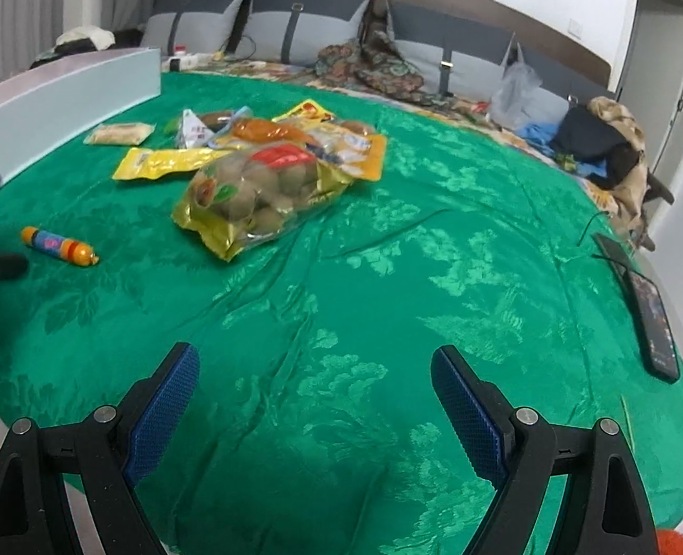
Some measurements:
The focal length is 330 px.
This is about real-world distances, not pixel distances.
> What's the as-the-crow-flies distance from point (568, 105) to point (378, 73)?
0.849 m.
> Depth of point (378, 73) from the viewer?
1.016 m.
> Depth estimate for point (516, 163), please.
0.517 m.
